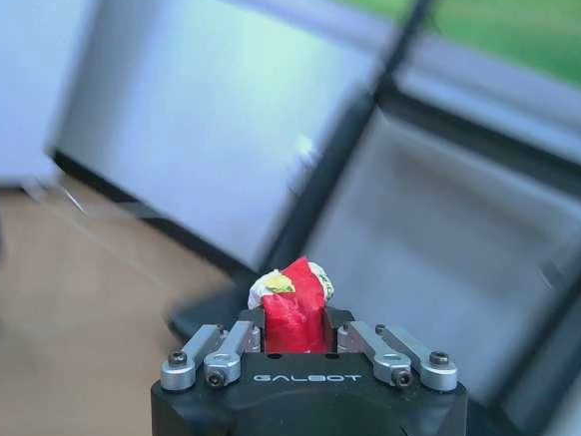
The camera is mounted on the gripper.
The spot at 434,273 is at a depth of 96 cm.
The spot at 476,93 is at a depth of 90 cm.
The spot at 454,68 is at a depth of 91 cm.
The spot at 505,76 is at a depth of 88 cm.
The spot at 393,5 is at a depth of 94 cm.
